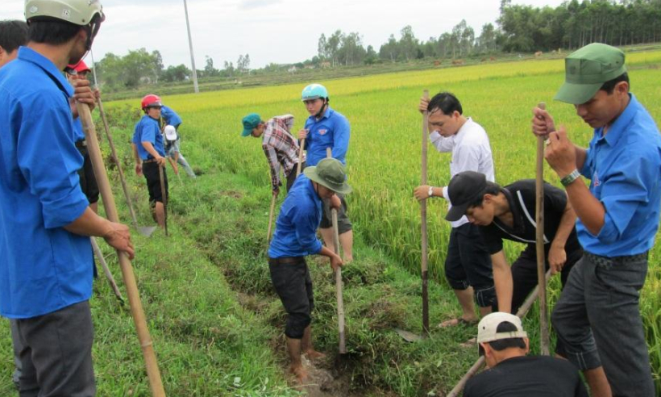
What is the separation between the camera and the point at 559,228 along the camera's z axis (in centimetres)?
298

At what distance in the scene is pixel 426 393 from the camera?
340 cm

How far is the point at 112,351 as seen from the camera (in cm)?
363

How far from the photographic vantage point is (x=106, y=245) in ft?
20.2

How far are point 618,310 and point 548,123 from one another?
0.92m

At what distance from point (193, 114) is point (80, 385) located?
71.5 ft

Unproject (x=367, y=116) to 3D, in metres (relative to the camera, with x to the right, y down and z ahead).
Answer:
(1.19, -2.63, 16.62)

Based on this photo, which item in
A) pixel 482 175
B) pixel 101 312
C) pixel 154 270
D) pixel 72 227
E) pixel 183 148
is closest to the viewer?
pixel 72 227

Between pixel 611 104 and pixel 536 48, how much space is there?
214ft

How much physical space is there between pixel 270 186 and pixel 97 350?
18.0ft

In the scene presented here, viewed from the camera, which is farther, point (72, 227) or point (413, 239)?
point (413, 239)

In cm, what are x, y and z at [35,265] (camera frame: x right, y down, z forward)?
(-113, 26, 202)

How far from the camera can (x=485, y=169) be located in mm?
3764

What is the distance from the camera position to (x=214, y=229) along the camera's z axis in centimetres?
682

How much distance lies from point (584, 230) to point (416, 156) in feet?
22.0

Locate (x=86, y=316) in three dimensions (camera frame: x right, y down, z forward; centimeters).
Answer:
(-101, 49, 218)

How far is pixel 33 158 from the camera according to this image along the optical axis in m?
1.91

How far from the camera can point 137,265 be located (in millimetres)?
5350

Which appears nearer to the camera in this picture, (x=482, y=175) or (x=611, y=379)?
(x=611, y=379)

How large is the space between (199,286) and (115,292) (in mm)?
776

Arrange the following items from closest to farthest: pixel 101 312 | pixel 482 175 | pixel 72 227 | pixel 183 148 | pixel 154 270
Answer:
1. pixel 72 227
2. pixel 482 175
3. pixel 101 312
4. pixel 154 270
5. pixel 183 148

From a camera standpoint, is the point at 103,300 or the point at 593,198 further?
the point at 103,300

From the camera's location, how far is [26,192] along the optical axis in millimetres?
2010
